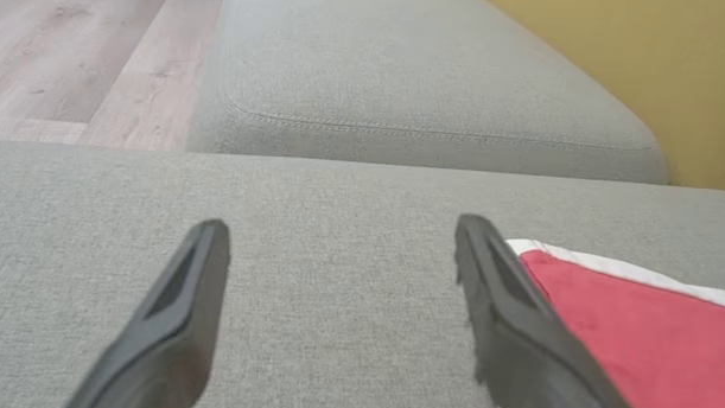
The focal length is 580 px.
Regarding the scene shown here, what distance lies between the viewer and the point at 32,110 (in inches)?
47.28

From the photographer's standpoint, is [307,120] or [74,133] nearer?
[307,120]

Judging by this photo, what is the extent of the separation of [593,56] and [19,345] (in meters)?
0.905

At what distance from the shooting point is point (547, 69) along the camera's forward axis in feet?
2.637

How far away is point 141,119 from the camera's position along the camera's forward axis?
124.9cm

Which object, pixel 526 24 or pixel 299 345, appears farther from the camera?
pixel 526 24

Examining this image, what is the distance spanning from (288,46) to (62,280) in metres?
0.485

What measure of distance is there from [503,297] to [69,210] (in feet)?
1.041

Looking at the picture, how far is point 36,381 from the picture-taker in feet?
0.751

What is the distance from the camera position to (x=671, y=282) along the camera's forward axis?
28.6 cm

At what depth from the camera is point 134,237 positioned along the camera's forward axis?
12.44 inches

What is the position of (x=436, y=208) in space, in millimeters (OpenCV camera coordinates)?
(50, 3, 397)

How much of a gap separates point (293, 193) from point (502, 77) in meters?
0.421

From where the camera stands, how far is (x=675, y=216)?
1.439 ft

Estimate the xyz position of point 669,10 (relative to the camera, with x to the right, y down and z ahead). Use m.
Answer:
(0.407, -0.258, 0.770)

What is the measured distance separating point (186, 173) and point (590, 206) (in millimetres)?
291

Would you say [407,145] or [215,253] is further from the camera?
[407,145]

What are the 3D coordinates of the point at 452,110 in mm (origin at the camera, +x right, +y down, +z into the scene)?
(99, -103, 641)

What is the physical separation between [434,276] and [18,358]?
204 millimetres

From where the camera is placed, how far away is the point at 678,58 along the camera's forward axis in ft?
2.444

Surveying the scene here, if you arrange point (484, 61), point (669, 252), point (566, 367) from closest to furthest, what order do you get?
point (566, 367) → point (669, 252) → point (484, 61)

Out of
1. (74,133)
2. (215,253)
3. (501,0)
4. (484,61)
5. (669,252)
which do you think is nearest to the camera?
(215,253)

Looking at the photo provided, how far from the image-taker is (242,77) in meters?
0.640
